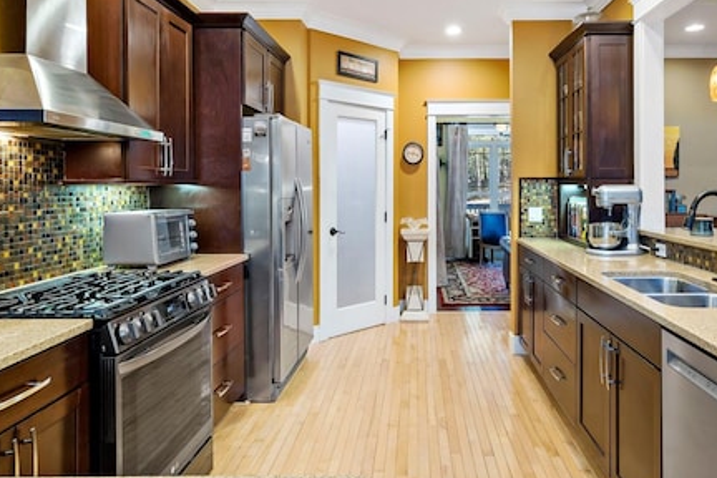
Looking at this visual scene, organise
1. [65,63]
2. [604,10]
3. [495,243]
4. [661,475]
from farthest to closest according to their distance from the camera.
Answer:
1. [495,243]
2. [604,10]
3. [65,63]
4. [661,475]

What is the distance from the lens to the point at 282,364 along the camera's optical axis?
136 inches

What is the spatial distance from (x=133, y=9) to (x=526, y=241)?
2.98 meters

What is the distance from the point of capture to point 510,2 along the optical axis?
3893 mm

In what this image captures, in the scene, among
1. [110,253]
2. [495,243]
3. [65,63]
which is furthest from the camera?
[495,243]

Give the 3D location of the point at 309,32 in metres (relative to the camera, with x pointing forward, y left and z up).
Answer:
(4.39, 0.41, 1.82)

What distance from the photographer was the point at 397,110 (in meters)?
5.24

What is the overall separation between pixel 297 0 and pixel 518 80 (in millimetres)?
1938

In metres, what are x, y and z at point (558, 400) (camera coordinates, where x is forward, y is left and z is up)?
(2.86, -1.17, -0.94)

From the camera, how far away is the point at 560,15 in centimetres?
395

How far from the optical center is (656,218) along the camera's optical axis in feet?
10.3

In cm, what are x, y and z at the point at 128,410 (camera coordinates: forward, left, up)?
(184, 77, -58)

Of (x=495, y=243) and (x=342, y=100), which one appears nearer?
(x=342, y=100)

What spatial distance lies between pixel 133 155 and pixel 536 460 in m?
2.58

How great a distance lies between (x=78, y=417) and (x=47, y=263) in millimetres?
1112

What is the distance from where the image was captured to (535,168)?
4088mm

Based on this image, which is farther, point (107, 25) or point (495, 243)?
point (495, 243)

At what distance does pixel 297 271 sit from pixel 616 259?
2.12 metres

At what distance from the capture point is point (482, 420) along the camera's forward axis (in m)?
2.96

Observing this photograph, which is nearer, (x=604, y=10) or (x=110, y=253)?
(x=110, y=253)

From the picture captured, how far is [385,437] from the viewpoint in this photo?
284cm

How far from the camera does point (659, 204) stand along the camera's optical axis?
3.12 meters

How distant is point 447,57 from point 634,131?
258 cm
